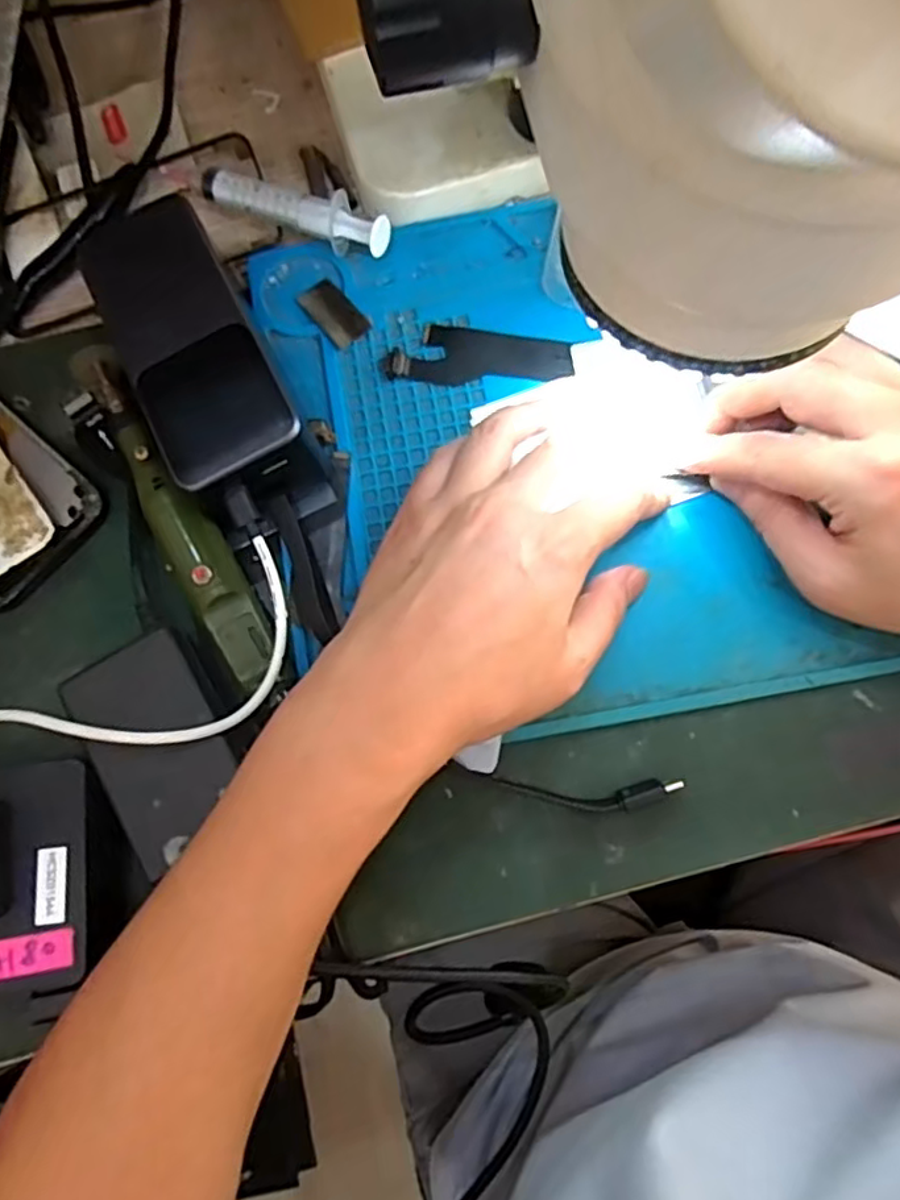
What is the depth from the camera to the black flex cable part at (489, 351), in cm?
34.6
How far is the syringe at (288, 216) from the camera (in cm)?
35.9
